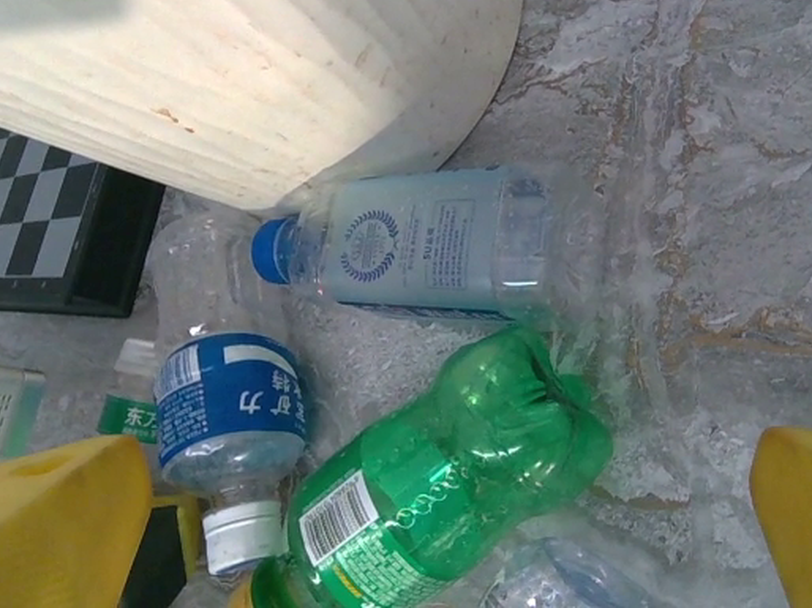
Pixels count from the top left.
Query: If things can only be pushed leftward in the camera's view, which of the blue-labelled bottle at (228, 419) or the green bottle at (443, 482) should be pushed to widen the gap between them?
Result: the blue-labelled bottle
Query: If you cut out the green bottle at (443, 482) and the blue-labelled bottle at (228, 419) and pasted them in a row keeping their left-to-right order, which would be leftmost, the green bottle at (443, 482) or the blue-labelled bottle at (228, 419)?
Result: the blue-labelled bottle
